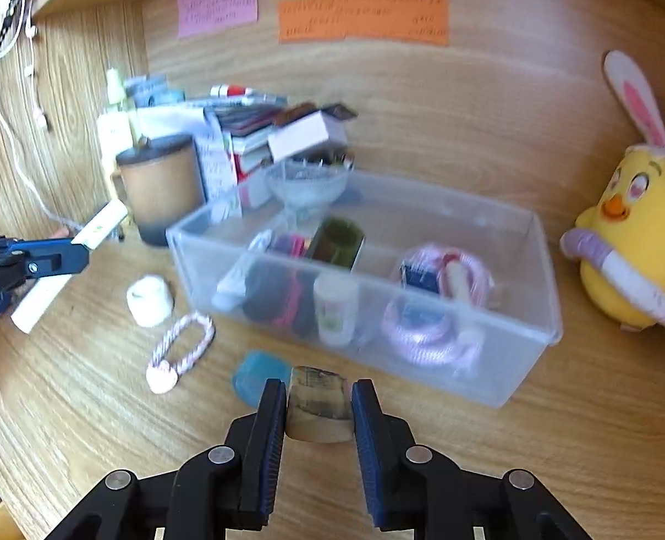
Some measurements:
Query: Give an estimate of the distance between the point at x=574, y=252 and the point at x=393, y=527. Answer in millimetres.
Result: Estimated: 295 millimetres.
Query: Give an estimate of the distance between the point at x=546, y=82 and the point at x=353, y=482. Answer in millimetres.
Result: Estimated: 407 millimetres.
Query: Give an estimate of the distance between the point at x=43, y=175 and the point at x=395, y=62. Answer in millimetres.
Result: Estimated: 481 millimetres.
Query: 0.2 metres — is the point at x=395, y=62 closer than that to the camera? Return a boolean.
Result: false
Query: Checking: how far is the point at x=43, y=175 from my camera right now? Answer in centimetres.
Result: 33.6 centimetres or so.
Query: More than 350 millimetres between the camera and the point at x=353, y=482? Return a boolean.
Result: false
